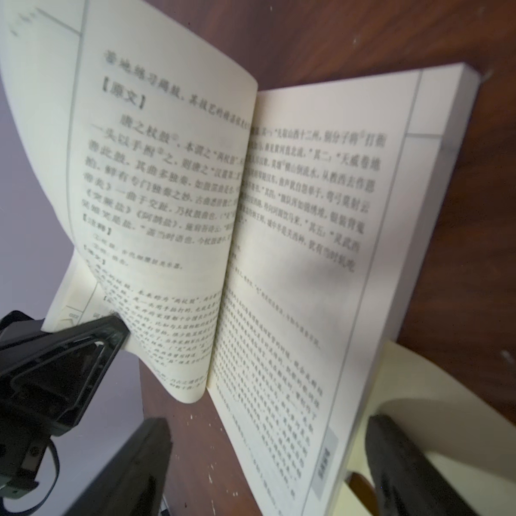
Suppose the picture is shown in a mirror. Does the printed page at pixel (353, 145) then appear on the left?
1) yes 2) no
1
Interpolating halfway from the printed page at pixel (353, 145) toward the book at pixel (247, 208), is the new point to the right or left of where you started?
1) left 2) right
1
